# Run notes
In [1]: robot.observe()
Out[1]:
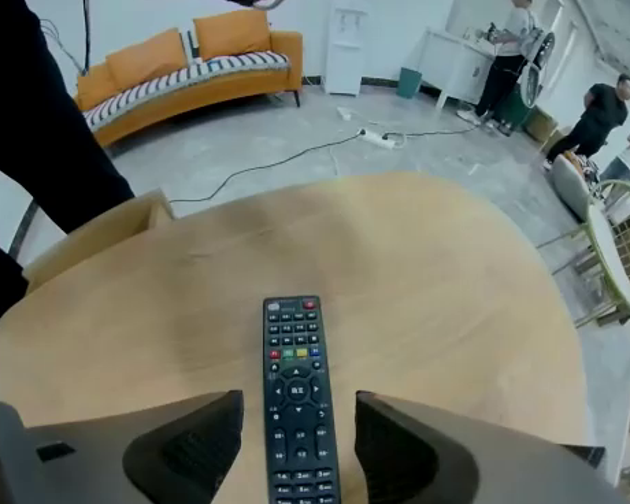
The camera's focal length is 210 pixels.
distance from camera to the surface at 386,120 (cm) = 139.6
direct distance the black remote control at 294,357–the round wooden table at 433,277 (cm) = 14.8
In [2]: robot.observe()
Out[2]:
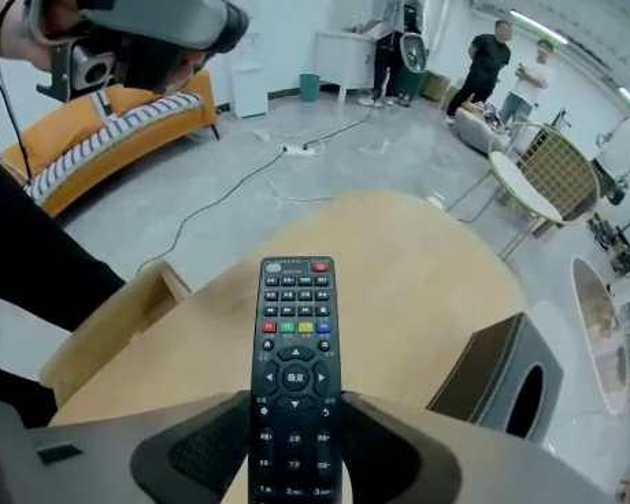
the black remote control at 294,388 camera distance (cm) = 8.1
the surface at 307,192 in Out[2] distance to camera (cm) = 111.0
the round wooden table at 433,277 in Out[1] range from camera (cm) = 18.2
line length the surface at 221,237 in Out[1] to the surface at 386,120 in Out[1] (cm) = 166.2
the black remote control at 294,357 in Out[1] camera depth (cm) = 12.1
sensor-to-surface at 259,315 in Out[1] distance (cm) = 14.9
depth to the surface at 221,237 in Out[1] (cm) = 18.7
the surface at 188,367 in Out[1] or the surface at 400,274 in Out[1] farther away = surface at 400,274 in Out[1]
